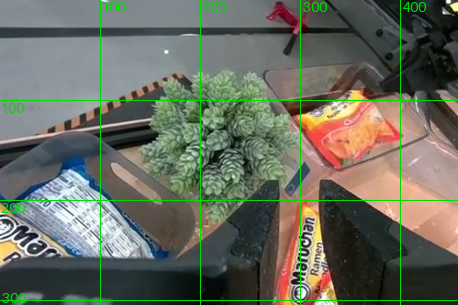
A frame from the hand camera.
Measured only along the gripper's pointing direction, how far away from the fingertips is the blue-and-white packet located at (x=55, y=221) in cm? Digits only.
11.5
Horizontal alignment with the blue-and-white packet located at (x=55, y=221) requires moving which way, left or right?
left
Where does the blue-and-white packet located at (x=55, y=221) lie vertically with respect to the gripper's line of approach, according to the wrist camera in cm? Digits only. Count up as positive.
-9.3
